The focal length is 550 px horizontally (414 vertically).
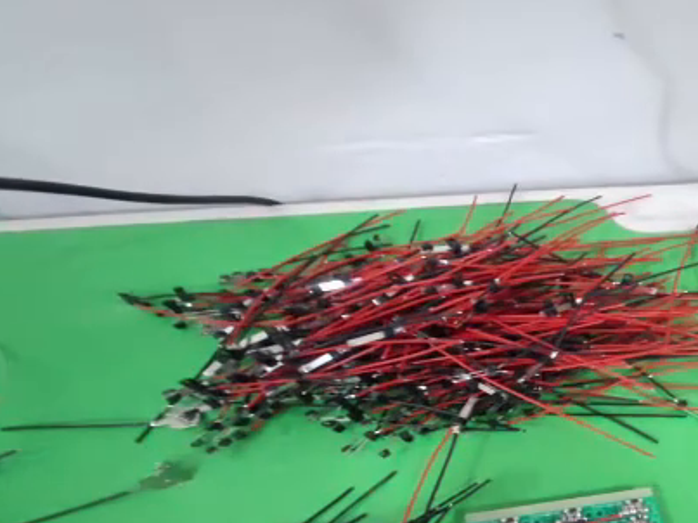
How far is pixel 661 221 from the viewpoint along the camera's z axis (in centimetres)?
24.9

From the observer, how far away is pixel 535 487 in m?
0.182

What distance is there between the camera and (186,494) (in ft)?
0.736

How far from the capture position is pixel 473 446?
8.06 inches

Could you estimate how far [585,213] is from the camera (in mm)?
263

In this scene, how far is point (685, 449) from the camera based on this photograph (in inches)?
6.75
